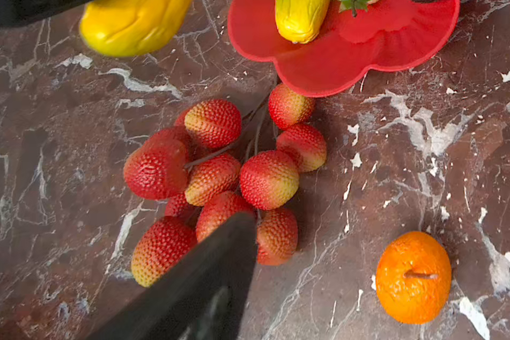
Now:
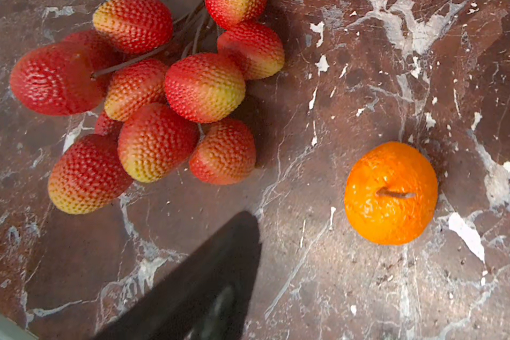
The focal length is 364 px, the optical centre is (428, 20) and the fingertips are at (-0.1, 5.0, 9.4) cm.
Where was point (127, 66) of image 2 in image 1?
[208, 159]
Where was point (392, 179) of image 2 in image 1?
[417, 263]
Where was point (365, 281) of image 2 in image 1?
out of view
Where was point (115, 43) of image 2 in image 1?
[199, 140]
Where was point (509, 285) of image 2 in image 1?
out of view
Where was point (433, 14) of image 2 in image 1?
[448, 123]
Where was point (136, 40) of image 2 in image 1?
[216, 138]
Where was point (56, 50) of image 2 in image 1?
[163, 146]
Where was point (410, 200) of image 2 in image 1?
[431, 281]
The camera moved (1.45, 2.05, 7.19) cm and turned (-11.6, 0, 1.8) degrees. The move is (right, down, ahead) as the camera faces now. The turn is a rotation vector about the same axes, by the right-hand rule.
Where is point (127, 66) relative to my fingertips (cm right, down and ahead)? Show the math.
Match in image 1: (208, 159)
Lens distortion: small
Corrected for the turn = (208, 159) rotated by (11.6, 0, -1.8) degrees = (223, 86)
Disparity in x = 223 - 127 = 96 px
Pixels from centre = 223 - 428 = -205 px
Depth = (focal length × move right - pixels from centre × move ahead) / disparity = (364 × 1.45 - (-205) × 7.19) / 96 = (527.8 - (-1473.95)) / 96 = 2001.75 / 96 = 20.9 cm
Right of the camera ≈ -17.3 cm
Down from the camera ≈ 2.4 cm
Offset = (right, down, depth) - fingertips = (-17.3, 2.4, 20.9) - (-0.1, 5.0, 9.4) = (-17.2, -2.6, 11.5) cm
Would closing now pinch that exact spot? no
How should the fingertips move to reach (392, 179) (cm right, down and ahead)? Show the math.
Match in image 1: (417, 263)
Lens distortion: small
Corrected for the turn = (417, 263) rotated by (11.6, 0, -1.8) degrees = (424, 168)
Disparity in x = 424 - 392 = 32 px
Pixels from centre = 424 - 428 = -4 px
Depth = (focal length × move right - pixels from centre × move ahead) / disparity = (364 × 1.45 - (-4) × 7.19) / 32 = (527.8 - (-28.76)) / 32 = 556.56 / 32 = 17.4 cm
Right of the camera ≈ -1.7 cm
Down from the camera ≈ 7.1 cm
Offset = (right, down, depth) - fingertips = (-1.7, 7.1, 17.4) - (-0.1, 5.0, 9.4) = (-1.6, 2.1, 8.0) cm
Would closing now pinch that exact spot? no
